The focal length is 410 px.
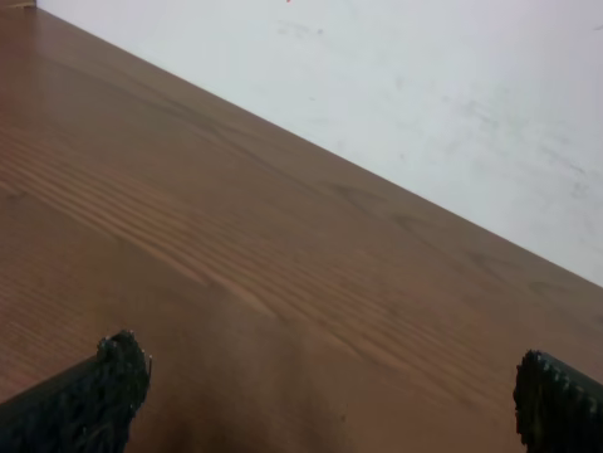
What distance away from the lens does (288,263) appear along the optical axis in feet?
1.232

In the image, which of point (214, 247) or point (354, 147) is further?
point (354, 147)

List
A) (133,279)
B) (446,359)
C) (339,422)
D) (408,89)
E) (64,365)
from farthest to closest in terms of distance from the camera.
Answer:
(408,89), (446,359), (133,279), (339,422), (64,365)

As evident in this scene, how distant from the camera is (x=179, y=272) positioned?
320 mm

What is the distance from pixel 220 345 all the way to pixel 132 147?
24.8cm

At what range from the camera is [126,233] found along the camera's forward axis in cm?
33.2

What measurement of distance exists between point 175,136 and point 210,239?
0.176 meters

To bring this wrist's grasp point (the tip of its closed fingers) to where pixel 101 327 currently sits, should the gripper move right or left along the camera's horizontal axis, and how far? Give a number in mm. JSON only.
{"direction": "left", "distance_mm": 130}

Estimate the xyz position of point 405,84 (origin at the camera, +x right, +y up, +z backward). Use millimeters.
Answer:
(140, 190, -540)

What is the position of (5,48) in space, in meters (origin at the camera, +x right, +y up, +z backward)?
(-0.341, 0.205, -0.493)

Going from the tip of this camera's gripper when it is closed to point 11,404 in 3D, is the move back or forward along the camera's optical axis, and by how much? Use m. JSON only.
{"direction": "back", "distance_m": 0.025}

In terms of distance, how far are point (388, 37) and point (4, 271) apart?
47.6 cm

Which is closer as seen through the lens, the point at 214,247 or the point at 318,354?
the point at 318,354

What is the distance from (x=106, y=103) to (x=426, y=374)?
444 millimetres

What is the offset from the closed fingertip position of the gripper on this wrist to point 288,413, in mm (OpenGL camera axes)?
(-14, -85, -164)

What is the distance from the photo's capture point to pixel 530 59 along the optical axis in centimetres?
48.9

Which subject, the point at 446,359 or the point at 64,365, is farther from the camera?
the point at 446,359

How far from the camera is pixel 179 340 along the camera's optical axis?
0.900 feet

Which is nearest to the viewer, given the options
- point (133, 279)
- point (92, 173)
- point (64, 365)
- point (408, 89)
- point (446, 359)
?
point (64, 365)

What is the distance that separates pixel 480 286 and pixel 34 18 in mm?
694

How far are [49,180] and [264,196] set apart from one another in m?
0.194

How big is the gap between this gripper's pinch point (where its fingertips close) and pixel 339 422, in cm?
19.8

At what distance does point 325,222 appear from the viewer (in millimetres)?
454

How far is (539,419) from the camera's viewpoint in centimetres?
8.7

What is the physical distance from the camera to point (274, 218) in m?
0.425

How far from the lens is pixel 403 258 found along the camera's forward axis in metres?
0.453

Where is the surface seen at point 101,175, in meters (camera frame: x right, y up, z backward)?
(-0.178, 0.046, -0.377)
